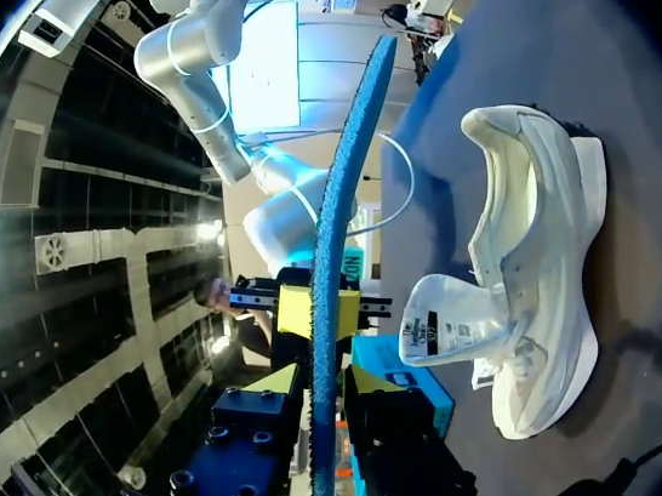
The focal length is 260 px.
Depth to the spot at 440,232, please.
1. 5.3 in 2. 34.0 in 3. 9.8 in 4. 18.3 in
4.
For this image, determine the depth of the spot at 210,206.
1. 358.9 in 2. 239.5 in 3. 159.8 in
2.
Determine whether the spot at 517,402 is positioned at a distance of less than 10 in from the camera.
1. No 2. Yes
2.
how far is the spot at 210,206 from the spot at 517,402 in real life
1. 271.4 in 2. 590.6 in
1.
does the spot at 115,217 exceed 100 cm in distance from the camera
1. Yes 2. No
1.
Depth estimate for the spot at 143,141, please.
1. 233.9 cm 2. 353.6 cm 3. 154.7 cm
2.
